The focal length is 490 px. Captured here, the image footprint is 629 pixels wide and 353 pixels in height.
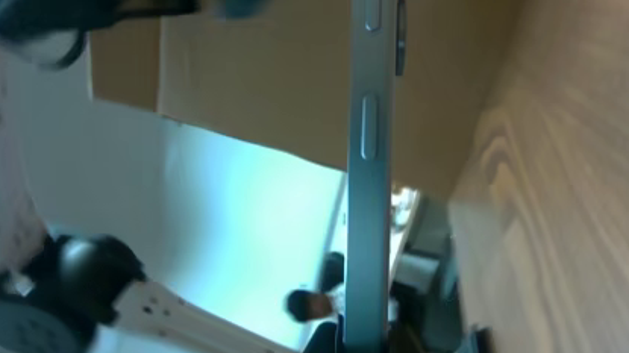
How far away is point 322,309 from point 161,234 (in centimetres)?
106.4

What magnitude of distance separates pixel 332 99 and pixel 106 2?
0.664m

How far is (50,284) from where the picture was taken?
38.9cm

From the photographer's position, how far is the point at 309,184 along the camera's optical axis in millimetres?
2634

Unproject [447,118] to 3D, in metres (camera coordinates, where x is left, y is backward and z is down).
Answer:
(-0.235, -0.839, -0.101)

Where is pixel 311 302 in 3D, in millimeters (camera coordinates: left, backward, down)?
(7, -2580, 651)

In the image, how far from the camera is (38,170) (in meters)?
2.949

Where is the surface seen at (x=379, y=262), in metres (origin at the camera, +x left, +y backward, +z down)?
(-0.012, -0.085, 0.015)

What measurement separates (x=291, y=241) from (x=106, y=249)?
2.365 metres

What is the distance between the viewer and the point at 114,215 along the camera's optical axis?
2.990m

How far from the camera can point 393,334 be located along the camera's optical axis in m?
0.083

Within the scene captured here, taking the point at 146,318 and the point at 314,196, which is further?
the point at 314,196

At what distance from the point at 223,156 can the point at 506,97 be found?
2.150m

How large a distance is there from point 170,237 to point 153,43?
2.159m

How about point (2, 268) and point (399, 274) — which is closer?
point (2, 268)

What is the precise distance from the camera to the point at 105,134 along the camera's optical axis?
109.91 inches

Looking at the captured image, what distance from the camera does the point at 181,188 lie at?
9.288 ft

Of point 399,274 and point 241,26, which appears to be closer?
point 241,26

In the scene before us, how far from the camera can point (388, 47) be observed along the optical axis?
0.086 meters

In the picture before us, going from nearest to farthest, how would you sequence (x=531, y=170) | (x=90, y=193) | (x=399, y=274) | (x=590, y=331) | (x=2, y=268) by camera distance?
(x=590, y=331) → (x=2, y=268) → (x=531, y=170) → (x=399, y=274) → (x=90, y=193)

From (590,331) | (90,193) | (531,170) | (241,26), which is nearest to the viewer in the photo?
(590,331)

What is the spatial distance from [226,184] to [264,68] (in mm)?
1911

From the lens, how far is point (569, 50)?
0.490m
